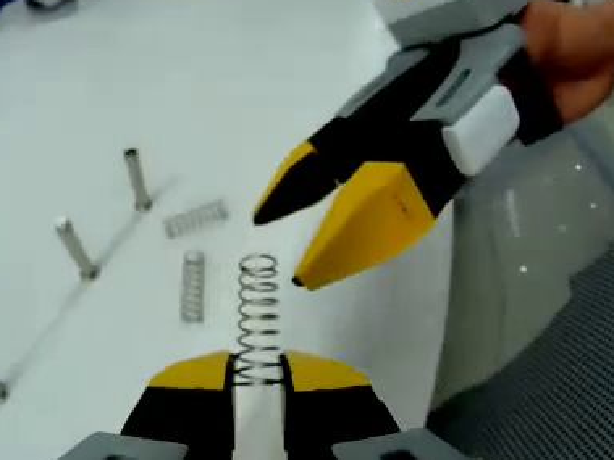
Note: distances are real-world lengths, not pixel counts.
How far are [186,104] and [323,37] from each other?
35.7 centimetres

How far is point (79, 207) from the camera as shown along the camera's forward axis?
0.253 m

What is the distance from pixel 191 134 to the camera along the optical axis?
338 millimetres

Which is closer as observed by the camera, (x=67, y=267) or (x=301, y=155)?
(x=301, y=155)

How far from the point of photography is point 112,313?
20.3cm

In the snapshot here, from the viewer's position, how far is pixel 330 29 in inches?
24.77

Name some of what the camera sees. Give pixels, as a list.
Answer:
- mesh chair [598, 333]

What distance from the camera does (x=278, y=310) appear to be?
22.9cm

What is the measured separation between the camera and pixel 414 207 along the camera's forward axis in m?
0.096

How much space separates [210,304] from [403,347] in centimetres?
13.6

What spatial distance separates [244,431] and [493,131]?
0.191 metres

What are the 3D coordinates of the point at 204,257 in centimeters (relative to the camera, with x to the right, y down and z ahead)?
(-7.4, 2.1, 24.4)

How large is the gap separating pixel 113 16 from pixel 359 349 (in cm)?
86.6

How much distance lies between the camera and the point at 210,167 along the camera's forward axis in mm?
309

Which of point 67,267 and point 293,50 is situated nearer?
point 67,267

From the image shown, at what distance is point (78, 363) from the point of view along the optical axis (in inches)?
6.87

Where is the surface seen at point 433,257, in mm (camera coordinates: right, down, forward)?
(108, 25, 278)

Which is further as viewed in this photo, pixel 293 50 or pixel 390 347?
pixel 293 50
